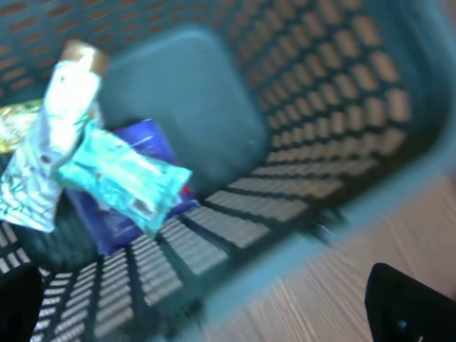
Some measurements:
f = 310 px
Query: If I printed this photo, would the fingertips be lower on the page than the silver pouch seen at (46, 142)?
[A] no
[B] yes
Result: B
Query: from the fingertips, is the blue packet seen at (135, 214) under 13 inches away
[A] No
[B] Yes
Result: B
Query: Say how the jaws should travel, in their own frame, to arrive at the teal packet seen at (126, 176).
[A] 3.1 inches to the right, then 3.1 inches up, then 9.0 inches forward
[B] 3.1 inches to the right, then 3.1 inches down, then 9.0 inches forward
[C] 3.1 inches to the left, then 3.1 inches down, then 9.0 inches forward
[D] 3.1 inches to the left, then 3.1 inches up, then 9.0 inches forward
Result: C
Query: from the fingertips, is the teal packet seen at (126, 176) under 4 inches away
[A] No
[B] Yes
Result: A
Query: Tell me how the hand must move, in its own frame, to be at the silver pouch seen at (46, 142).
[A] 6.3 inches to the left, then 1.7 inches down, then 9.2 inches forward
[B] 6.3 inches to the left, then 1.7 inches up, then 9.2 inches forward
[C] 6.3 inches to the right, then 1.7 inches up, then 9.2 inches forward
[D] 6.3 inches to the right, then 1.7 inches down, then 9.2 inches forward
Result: A
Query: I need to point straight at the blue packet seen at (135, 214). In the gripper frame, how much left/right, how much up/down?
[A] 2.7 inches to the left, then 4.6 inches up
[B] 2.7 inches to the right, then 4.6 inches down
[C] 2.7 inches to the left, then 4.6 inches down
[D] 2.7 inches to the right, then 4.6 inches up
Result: C
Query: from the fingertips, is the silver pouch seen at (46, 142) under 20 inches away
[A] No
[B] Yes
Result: B
